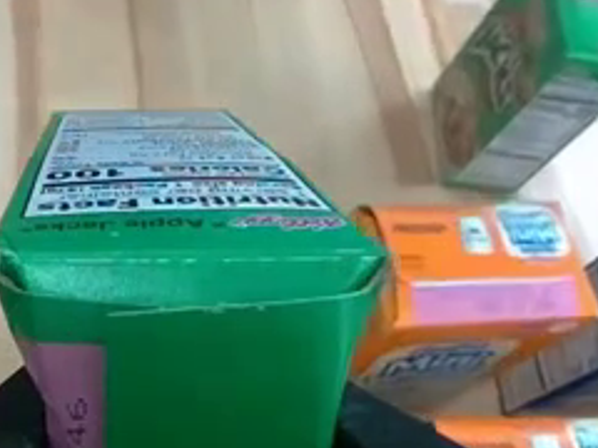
Question: Pixel <267, 1> vs the green cereal box located at <180, 444>: is the first one nearer the camera? (Y/N)
Answer: N.

Question: Depth to pixel <559, 43>, please. Roughly is fine.
Answer: I'd say 41 centimeters.

Question: What is the direct line distance between pixel <559, 43> and the green cereal box located at <180, 444>? Roughly is fine.
Answer: Around 37 centimeters.

